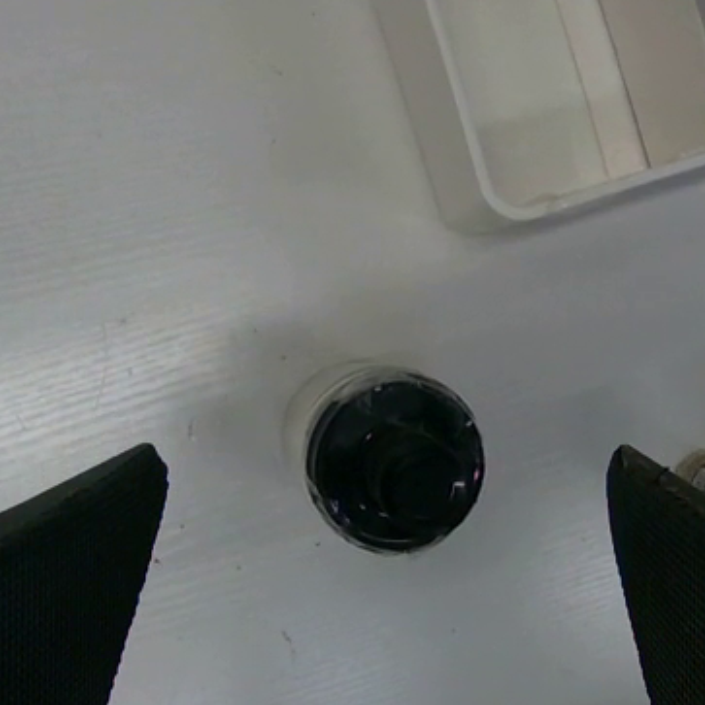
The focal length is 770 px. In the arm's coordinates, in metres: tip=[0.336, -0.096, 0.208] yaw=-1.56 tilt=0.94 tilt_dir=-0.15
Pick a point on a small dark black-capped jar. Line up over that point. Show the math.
Small dark black-capped jar: at (383, 441)
Going straight down, the gripper lands at: (334, 436)
Offset right in the picture ≈ 0.014 m
Offset up in the picture ≈ -0.001 m
Picture right, in the arm's axes = (cos(yaw), sin(yaw)) = (cos(-1.56), sin(-1.56)) = (0.011, -1.000)
Picture up, in the arm's axes = (-sin(yaw), cos(yaw)) = (1.000, 0.011)
Move = offset right × picture right + offset up × picture up = 0.014 × (0.011, -1.000) + (-0.001) × (1.000, 0.011) = (-0.001, -0.014) m
Goal = tip + move = (0.336, -0.096) + (-0.001, -0.014) = (0.335, -0.110) m
Length of the move = √((-0.001)² + (-0.014)²) = 0.014 m
Already lined up (within 0.02 m)? 0.014 < 0.02, so yes
